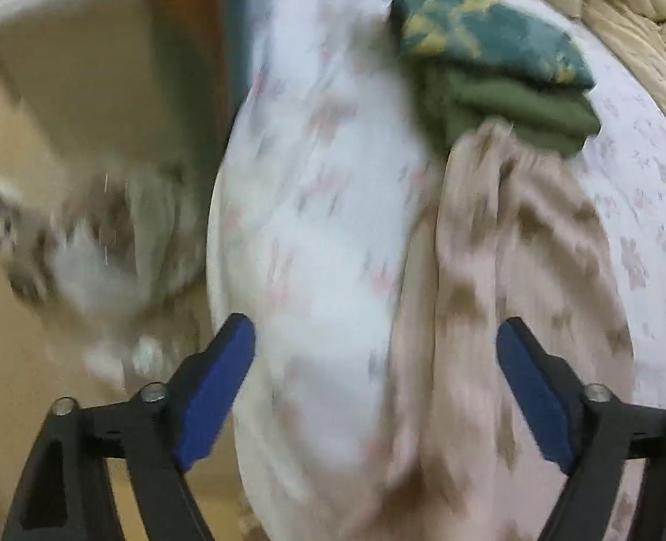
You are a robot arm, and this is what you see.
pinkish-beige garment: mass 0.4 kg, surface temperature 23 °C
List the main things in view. pinkish-beige garment, folded green fabrics, patterned white sheet, plastic bags, two gripper fingers
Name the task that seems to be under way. folding clothes on a bed
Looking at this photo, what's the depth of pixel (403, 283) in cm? The distance from the camera to pixel (403, 283) is 27.7 cm.
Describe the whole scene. A pinkish-beige patterned garment lies on a white sheet with a faded floral print, next to a small stack of folded green fabrics. Two black gripper fingers with blue pads reach in from the bottom of the view. On the left, blurry plastic bags rest on a tan floor beside the bed.
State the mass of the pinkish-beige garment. The pinkish-beige garment has a mass of 0.4 kg.
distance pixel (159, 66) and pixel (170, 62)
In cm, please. The distance from pixel (159, 66) to pixel (170, 62) is 1.4 cm.
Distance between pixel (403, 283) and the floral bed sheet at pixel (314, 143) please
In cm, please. The vector from pixel (403, 283) to the floral bed sheet at pixel (314, 143) has a length of 14.6 cm.
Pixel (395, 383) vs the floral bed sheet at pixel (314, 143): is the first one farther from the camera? No
